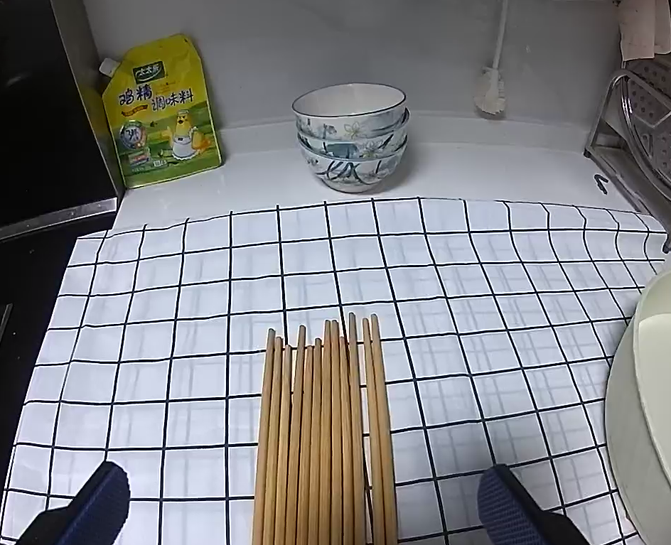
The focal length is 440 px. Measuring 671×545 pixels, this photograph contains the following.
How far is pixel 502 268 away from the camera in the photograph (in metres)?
0.401

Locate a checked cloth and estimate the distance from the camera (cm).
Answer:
[483,293], 37.9 cm

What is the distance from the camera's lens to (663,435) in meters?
0.255

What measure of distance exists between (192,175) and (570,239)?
444 millimetres

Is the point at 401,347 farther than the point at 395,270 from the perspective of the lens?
No

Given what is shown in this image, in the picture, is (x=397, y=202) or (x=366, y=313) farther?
(x=397, y=202)

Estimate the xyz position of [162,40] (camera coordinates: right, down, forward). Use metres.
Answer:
(-0.189, -0.277, 0.423)

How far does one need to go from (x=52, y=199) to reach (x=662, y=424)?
670 mm

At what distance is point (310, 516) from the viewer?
0.243m

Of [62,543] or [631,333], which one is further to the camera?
[631,333]

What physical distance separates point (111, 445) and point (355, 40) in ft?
1.592

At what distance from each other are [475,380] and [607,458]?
129mm

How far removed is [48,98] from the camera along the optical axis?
0.362 m

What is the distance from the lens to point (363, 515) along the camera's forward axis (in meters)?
0.243

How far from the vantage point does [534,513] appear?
0.256 ft

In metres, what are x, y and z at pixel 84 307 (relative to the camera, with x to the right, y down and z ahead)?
(-0.232, 0.025, 0.357)

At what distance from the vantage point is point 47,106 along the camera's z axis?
14.46 inches

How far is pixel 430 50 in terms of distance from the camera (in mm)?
480
